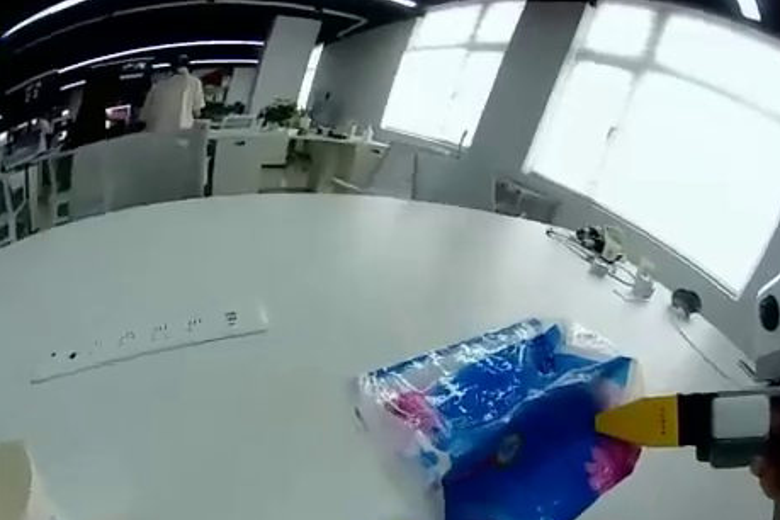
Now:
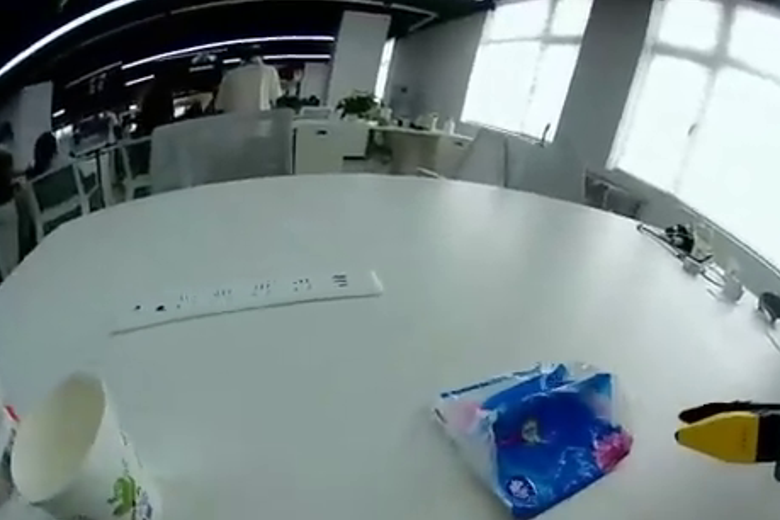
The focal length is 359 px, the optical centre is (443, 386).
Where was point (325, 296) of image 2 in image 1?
[216, 336]
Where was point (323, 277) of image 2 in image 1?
[216, 316]
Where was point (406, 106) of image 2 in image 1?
[328, 113]
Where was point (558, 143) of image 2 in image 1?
[474, 148]
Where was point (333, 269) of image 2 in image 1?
[227, 306]
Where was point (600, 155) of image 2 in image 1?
[516, 159]
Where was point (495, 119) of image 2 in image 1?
[414, 126]
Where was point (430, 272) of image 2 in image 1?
[321, 301]
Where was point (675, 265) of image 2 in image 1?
[583, 269]
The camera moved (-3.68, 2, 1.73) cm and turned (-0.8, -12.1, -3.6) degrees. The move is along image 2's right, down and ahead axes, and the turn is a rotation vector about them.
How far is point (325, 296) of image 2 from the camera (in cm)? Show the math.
In image 1: (216, 336)
Lens distortion: too large to triangulate
Estimated depth ≈ 33.1 cm
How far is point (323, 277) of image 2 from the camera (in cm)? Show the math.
In image 1: (216, 316)
Lens distortion: too large to triangulate
Estimated depth ≈ 35.7 cm
